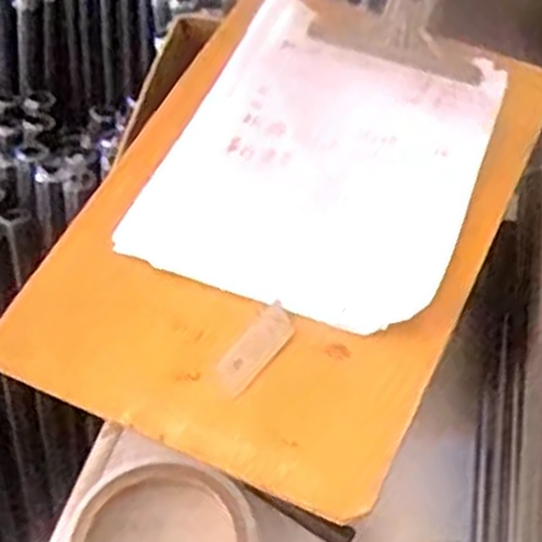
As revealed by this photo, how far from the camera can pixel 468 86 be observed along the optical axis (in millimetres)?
501

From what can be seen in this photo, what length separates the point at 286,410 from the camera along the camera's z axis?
0.40 metres

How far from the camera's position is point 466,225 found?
445mm

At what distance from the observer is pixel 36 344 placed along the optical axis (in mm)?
428

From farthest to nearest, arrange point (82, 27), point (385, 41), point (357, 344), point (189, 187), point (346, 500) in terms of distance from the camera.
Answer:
point (82, 27)
point (385, 41)
point (189, 187)
point (357, 344)
point (346, 500)

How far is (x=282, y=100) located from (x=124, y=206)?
0.11 metres

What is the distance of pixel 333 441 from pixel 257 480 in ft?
0.12

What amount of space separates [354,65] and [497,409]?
20.6cm

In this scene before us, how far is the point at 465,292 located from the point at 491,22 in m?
0.39

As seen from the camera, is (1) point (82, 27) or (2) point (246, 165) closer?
(2) point (246, 165)

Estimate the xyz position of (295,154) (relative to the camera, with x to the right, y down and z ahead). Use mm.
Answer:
(13, -60, 479)

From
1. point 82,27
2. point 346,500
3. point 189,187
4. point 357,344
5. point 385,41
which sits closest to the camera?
point 346,500

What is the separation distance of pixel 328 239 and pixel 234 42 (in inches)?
5.62

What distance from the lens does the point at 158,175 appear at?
46.4 centimetres

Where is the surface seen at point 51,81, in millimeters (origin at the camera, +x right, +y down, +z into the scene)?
(-176, -152, 756)

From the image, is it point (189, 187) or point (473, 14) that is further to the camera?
point (473, 14)

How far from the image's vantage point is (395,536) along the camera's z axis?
474mm

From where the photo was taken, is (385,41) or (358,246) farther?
(385,41)

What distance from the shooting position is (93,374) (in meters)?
0.42

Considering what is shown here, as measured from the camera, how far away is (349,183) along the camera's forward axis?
0.47 meters

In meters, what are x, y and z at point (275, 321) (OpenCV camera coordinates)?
(0.002, 0.023, 0.423)

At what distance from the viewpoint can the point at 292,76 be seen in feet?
1.66
